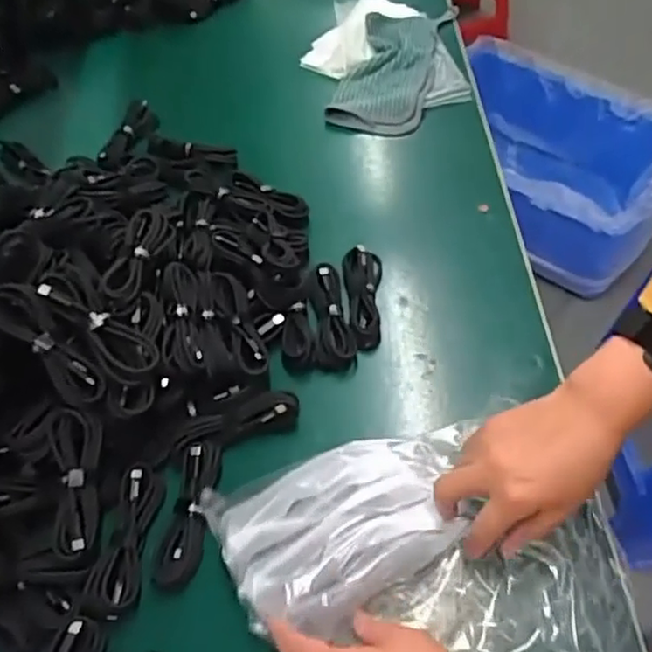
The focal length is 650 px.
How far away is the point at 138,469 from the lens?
0.55m

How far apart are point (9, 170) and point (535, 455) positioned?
0.67 metres

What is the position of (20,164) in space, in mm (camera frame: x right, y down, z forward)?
(-352, -187, 765)

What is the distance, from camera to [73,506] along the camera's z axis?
0.51 metres

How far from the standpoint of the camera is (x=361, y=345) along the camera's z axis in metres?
0.60

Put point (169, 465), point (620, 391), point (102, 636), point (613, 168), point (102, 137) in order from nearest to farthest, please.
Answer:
point (620, 391) < point (102, 636) < point (169, 465) < point (102, 137) < point (613, 168)

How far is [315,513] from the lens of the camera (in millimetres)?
492

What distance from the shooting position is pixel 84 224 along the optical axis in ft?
1.88

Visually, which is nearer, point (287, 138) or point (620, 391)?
point (620, 391)

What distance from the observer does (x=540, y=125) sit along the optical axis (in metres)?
1.64

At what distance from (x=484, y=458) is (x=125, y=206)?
45.1 centimetres

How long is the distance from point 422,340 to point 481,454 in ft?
0.60

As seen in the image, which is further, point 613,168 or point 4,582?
point 613,168

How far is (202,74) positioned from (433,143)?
1.178 ft

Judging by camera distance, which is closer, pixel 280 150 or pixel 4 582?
pixel 4 582

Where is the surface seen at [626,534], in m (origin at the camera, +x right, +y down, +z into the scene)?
(0.497, 0.344, 1.065)

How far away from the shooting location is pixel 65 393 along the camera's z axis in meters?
0.51

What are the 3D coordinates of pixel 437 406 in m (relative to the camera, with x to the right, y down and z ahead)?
(0.099, 0.071, 0.576)

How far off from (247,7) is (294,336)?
56.4cm

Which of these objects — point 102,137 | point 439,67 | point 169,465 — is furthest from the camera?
point 102,137

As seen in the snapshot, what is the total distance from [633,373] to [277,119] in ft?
2.27

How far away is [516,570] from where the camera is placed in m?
0.48

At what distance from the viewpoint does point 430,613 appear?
0.48 m
